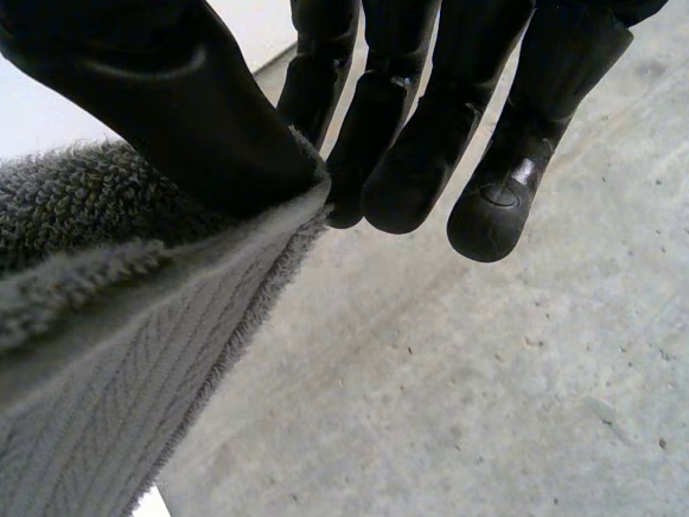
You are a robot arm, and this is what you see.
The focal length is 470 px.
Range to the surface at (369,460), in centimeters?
Around 64.9 cm.

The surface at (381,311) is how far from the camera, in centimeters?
Looks like 73.0 cm.

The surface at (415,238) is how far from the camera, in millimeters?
It's roughly 765 mm from the lens.

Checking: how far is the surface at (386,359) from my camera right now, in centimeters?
About 69.9 cm from the camera.

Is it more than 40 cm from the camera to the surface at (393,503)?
yes

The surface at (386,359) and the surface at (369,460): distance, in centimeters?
Approximately 14.3 cm.

